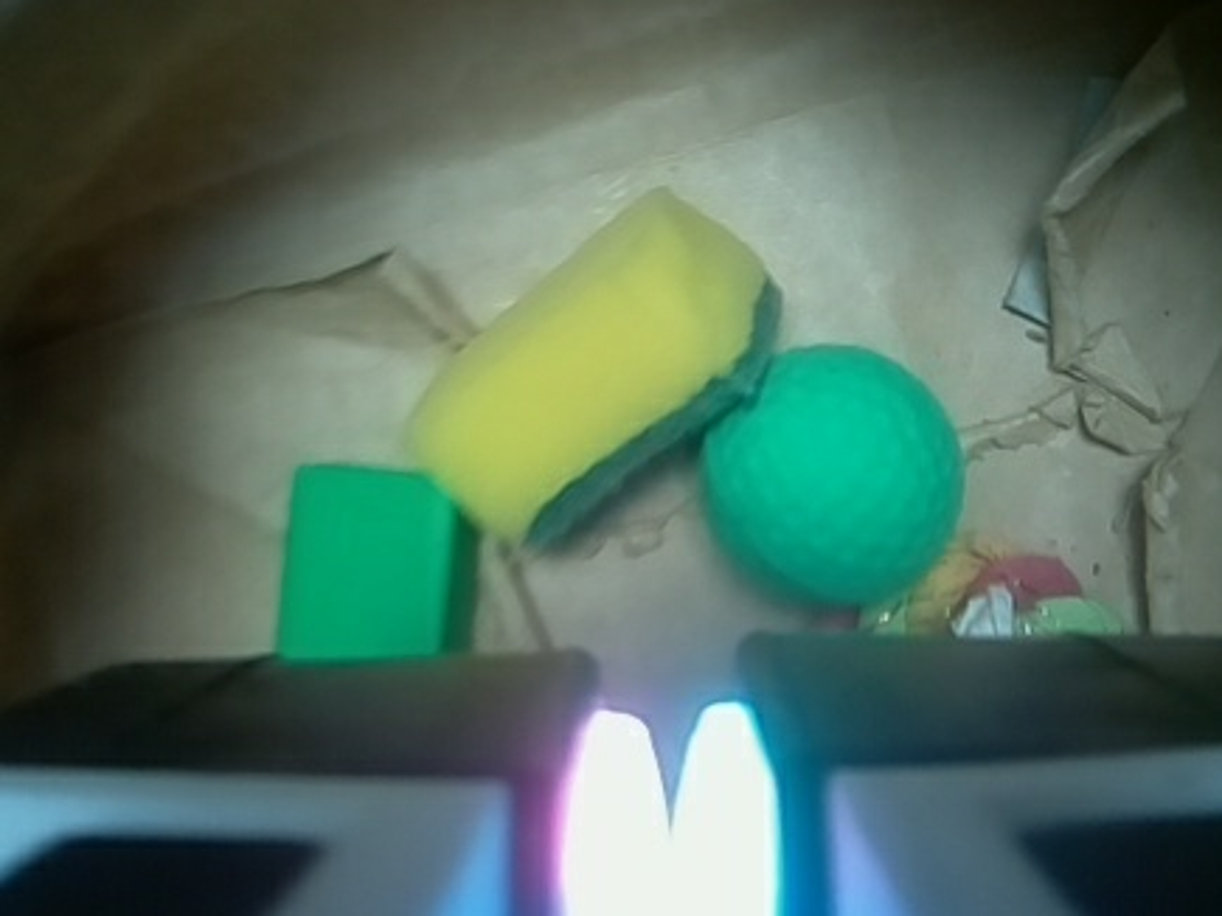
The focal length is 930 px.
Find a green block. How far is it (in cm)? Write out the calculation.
Location: (377, 574)
Edge pixels: (286, 560), (473, 576)
Apparent size = sqrt((473 - 286)**2 + (576 - 560)**2) = 188 px
Physical size ~ 2.9 cm
Distance = focal length * physical size / apparent size = 930 * 2.9 / 188 = 14.3 cm
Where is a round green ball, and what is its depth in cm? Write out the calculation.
Location: (832, 473)
Edge pixels: (749, 401), (932, 563)
Apparent size = sqrt((932 - 749)**2 + (563 - 401)**2) = 244 px
Physical size ~ 3.8 cm
Distance = focal length * physical size / apparent size = 930 * 3.8 / 244 = 14.5 cm
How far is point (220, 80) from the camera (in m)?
0.140
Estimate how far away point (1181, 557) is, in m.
0.158
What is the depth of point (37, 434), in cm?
15.8
